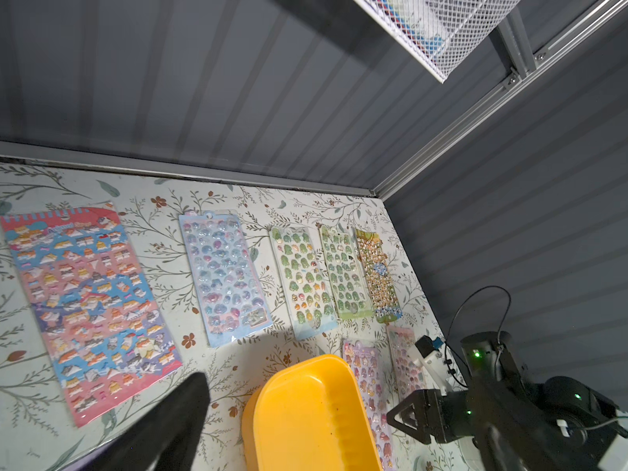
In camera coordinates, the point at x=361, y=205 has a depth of 28.9 in.
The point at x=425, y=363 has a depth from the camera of 17.7 in.
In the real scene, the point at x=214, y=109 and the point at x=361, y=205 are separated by 17.4 in, point to point.
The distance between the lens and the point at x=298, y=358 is 16.7 in.
